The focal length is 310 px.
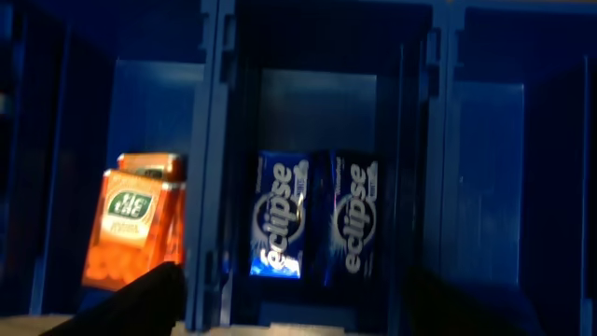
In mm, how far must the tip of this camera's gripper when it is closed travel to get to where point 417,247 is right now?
62

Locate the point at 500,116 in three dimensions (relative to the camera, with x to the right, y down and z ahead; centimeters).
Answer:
(13.9, -3.7, 20.7)

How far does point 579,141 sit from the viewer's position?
162 mm

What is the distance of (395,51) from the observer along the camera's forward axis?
169 mm

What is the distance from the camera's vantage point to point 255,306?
0.173 metres

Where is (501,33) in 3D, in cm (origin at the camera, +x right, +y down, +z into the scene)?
(9.9, -6.7, 14.7)

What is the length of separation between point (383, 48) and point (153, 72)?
14.9 cm

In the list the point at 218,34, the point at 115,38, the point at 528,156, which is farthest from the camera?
the point at 528,156

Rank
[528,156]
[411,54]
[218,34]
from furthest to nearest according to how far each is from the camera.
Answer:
[528,156] → [411,54] → [218,34]

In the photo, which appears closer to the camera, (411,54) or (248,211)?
(411,54)

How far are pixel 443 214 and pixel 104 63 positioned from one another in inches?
8.34

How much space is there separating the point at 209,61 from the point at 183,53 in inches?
3.17

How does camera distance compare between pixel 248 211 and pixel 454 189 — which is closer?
pixel 454 189

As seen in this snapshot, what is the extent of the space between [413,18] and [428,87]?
0.034m

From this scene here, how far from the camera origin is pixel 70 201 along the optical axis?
0.553ft

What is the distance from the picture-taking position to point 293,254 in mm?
180

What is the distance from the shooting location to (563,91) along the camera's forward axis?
17.3 centimetres

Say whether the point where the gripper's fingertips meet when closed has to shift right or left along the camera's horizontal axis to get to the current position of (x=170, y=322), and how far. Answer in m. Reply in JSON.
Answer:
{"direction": "left", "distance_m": 0.037}

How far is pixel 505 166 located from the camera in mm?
206

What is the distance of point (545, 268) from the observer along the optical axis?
0.590ft

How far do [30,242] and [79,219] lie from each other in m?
0.030

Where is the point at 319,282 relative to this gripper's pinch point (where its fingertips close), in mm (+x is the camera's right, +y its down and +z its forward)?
(13, 34, 77)

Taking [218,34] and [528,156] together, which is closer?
[218,34]

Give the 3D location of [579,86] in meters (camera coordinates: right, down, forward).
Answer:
(0.153, -0.046, 0.164)

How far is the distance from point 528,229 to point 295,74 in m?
0.182

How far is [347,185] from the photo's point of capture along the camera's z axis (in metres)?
0.177

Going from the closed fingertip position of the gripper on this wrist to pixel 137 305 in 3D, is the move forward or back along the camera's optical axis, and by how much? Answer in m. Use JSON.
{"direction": "back", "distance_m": 0.029}
